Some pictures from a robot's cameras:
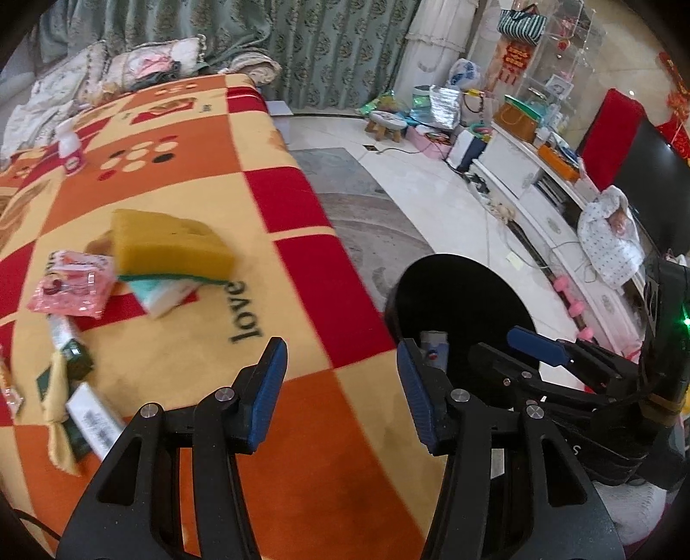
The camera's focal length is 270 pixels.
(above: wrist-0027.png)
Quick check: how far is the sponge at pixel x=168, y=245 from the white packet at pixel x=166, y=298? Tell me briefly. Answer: Estimated: 4.9 centimetres.
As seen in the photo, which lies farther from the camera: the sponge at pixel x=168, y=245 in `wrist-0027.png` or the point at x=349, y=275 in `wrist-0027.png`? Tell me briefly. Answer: the point at x=349, y=275 in `wrist-0027.png`
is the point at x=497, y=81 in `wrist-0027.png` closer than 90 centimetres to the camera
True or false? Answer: False.
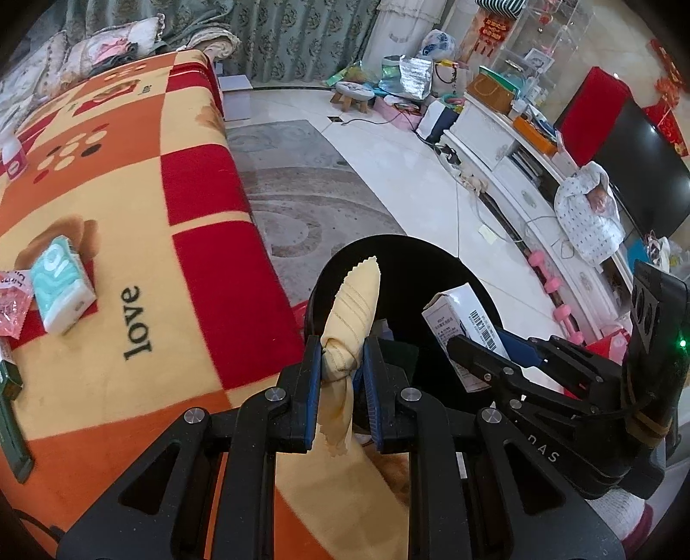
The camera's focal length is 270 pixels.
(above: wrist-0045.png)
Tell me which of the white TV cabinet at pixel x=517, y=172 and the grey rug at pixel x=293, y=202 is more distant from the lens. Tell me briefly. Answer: The white TV cabinet is the more distant one.
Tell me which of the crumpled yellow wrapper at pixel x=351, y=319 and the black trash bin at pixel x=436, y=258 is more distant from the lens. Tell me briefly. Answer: That's the black trash bin.
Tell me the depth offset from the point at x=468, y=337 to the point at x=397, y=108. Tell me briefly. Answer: Approximately 131.7 centimetres.
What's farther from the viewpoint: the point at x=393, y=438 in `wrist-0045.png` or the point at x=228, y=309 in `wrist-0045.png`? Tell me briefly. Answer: It would be the point at x=228, y=309 in `wrist-0045.png`.
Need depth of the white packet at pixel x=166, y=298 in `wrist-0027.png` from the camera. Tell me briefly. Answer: That's 17.1 centimetres.
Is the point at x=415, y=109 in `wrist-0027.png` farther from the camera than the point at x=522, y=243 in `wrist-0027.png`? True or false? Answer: True.
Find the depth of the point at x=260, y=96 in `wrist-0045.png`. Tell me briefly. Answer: Approximately 138.4 centimetres.
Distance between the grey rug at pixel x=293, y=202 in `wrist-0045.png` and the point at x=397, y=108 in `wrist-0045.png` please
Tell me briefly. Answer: About 116.6 centimetres.
